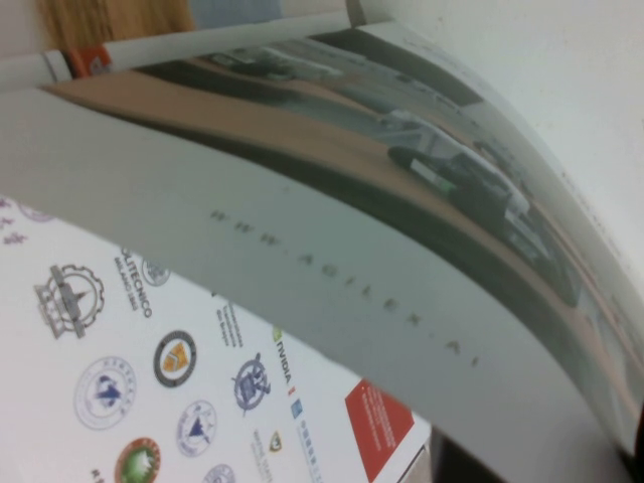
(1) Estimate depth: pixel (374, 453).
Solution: 29.2 cm
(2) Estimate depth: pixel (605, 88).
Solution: 31.0 cm
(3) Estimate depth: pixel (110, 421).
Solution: 17.7 cm
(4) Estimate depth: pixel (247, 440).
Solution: 22.3 cm
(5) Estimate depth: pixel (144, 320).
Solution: 18.7 cm
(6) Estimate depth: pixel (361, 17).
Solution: 33.8 cm
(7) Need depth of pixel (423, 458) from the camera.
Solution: 32.9 cm
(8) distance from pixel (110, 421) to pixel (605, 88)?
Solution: 27.7 cm
